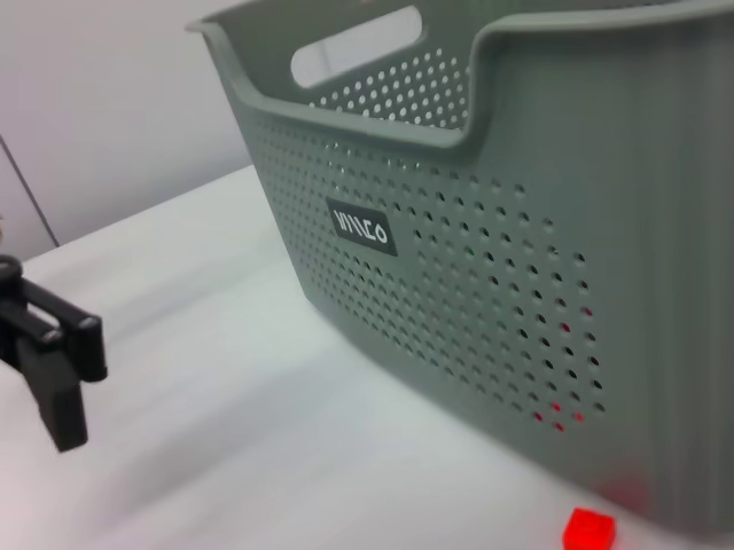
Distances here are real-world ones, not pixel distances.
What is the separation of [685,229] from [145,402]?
0.343 metres

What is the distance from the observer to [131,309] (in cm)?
54.8

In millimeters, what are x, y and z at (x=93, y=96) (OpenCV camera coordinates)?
(-296, -193, 741)

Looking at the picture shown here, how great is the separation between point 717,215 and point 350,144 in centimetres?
15.2

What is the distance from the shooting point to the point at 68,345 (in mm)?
288

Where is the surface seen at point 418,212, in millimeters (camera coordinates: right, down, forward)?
(17, -26, 276)

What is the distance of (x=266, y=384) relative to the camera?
1.369 feet

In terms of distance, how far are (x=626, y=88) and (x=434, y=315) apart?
15.2cm

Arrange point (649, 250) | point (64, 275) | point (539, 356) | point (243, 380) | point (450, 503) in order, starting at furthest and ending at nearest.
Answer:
point (64, 275) → point (243, 380) → point (450, 503) → point (539, 356) → point (649, 250)

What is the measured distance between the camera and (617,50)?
0.171 metres

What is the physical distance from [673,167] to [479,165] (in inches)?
2.62

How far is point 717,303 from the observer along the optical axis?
0.199 metres

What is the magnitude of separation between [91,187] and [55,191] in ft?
0.118

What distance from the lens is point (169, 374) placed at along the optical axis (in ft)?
1.491

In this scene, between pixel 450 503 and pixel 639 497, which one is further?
pixel 450 503

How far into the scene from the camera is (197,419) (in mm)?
404

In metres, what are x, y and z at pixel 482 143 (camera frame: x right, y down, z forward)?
(0.035, -0.043, 0.224)

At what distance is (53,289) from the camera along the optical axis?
0.624 m

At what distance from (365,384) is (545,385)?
0.469 ft

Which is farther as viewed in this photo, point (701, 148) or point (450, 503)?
point (450, 503)

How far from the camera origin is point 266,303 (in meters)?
0.502

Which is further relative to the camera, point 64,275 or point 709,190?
point 64,275

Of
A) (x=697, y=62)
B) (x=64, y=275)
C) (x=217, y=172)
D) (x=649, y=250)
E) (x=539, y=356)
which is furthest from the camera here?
(x=217, y=172)
